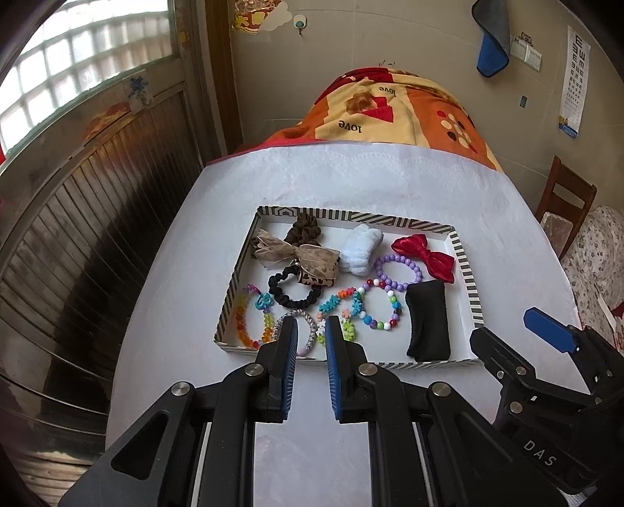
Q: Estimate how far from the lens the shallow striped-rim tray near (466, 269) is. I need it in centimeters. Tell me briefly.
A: In camera coordinates, the shallow striped-rim tray near (466, 269) has a depth of 31cm.
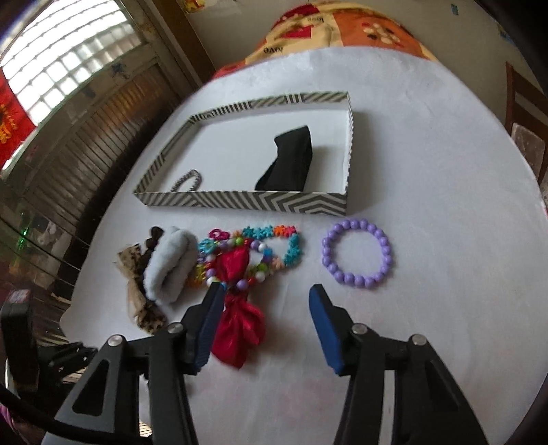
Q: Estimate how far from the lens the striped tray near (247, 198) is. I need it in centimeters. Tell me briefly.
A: In camera coordinates, the striped tray near (247, 198) has a depth of 22cm.
